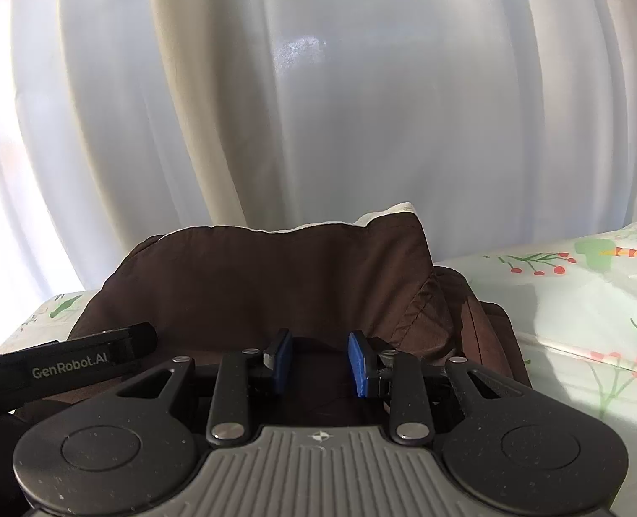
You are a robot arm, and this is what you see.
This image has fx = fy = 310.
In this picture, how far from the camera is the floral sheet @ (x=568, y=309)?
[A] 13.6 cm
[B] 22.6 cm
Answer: B
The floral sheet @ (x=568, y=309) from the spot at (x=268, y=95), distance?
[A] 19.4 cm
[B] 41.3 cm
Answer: B
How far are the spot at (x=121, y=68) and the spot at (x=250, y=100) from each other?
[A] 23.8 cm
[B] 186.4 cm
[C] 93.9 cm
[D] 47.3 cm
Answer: A
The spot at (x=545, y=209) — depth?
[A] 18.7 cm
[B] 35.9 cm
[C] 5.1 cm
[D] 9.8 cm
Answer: B
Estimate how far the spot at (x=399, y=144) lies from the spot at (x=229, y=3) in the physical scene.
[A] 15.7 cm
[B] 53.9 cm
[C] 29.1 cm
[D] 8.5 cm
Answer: C
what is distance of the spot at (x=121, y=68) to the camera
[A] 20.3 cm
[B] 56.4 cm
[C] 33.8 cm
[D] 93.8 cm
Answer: C
